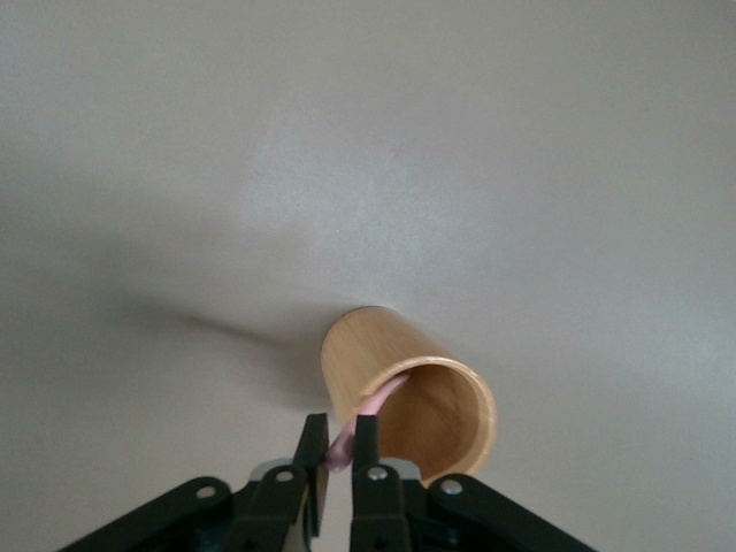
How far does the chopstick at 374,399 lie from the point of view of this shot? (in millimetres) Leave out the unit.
214
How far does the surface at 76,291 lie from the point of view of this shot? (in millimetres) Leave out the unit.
289
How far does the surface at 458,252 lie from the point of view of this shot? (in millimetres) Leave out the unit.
345
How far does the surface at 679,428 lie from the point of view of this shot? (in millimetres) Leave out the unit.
425
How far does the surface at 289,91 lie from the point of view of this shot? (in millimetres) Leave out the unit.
299
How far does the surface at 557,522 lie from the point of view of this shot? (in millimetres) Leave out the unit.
410
